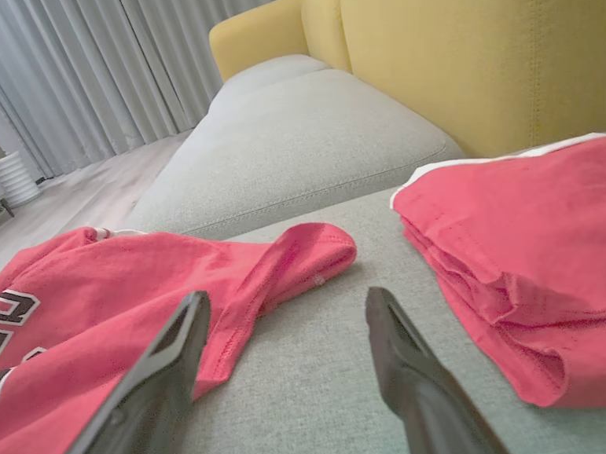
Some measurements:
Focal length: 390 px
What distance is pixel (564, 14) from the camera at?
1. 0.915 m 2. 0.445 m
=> 2
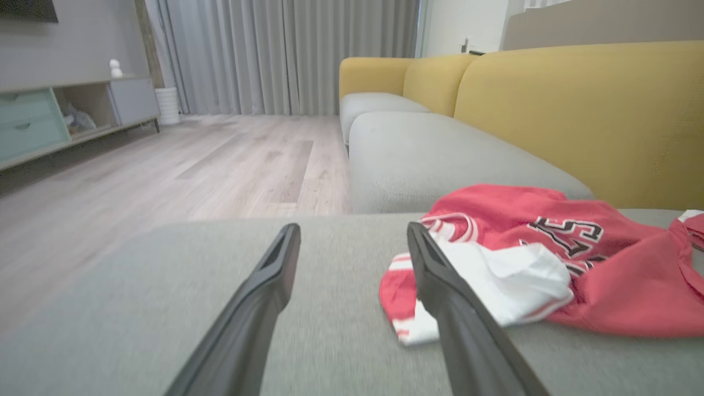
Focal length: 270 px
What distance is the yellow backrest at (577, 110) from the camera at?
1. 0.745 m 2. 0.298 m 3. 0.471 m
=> 1
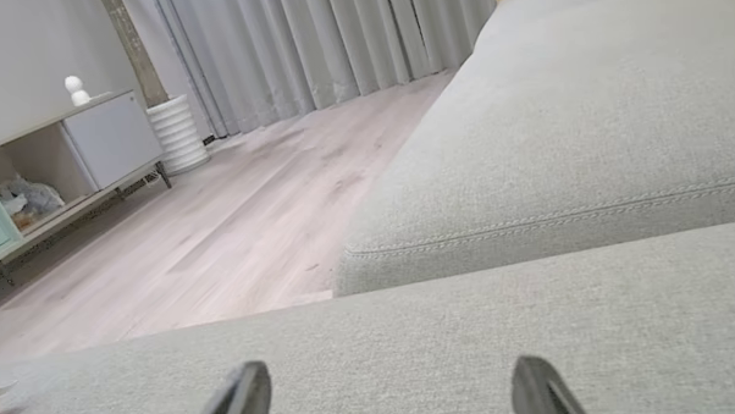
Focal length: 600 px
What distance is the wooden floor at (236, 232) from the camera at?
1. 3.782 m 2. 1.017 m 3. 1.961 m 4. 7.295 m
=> 3
